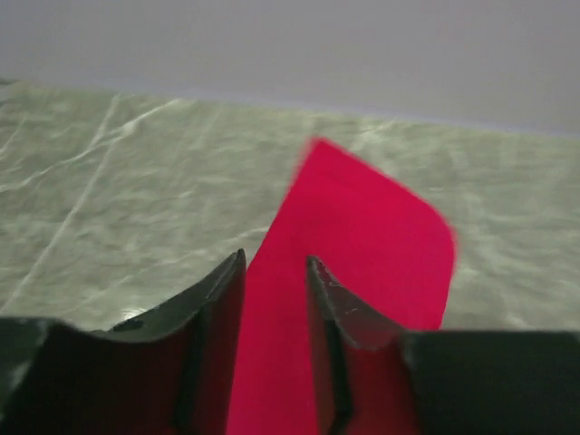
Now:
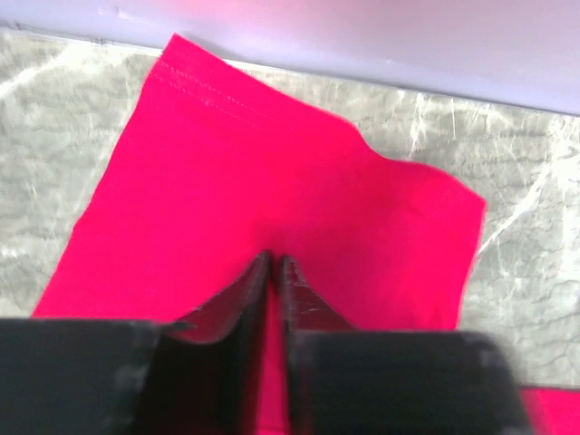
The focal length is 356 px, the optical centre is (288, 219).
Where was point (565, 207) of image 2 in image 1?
[372, 148]
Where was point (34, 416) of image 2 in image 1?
on the gripper
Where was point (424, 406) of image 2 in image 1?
on the gripper
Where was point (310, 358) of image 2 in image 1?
on the gripper
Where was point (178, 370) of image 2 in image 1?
on the gripper
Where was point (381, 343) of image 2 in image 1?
on the gripper
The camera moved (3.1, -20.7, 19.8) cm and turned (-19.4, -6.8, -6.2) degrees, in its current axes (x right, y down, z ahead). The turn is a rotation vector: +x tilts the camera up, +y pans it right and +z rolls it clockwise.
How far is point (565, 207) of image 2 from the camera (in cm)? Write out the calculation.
Same point in image 1: (372, 148)
Lens distortion: small
Corrected for the turn = (372, 148) rotated by (19.4, 6.8, 6.2) degrees = (450, 16)
Disparity in y = 16 − 207 = -191 px
Pixels from centre = 16 − 219 = -203 px
Depth = (focal length × move down − pixels from centre × move ahead) / disparity = (356 × (-20.7) − (-203) × 19.8) / (-191) = (-7369.2 − (-4019.4)) / (-191) = -3349.8 / (-191) = 17.5 cm
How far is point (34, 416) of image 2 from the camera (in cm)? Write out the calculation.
Same point in image 1: it moves with the camera, so can't triangulate
Depth by eye ≈ 2.9 cm
